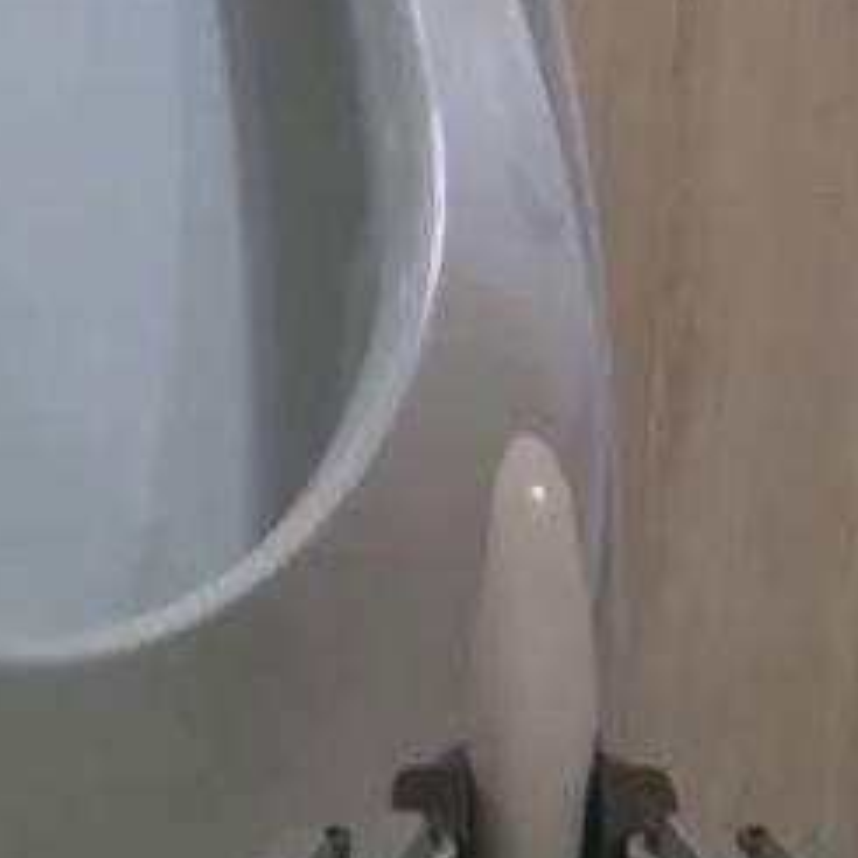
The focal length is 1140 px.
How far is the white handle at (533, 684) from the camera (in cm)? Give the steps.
Actual size: about 2.0 cm
Edges: (474, 684), (597, 684)
Size in the image = 597 - 474 = 123 px
Depth = focal length * actual size / size in the image = 1140 * 2.0 / 123 = 18.5 cm
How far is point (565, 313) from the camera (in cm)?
31.1
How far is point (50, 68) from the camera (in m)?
0.28
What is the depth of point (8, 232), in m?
0.26
